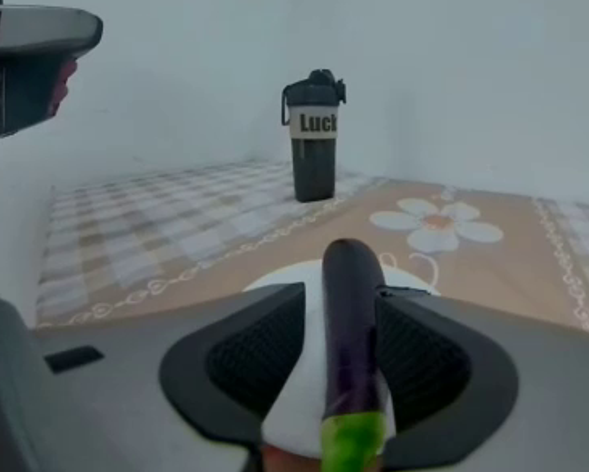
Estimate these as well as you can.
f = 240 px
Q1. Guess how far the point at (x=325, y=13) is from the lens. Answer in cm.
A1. Around 45.4 cm.

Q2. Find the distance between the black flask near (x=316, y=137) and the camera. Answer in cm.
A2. About 35.0 cm from the camera.

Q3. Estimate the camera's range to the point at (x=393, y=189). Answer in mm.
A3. I'd say 438 mm.

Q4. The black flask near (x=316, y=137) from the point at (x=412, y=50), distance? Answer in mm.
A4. Approximately 306 mm.

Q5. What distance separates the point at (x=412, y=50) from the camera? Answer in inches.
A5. 14.2 in from the camera.

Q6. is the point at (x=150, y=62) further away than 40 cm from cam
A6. yep

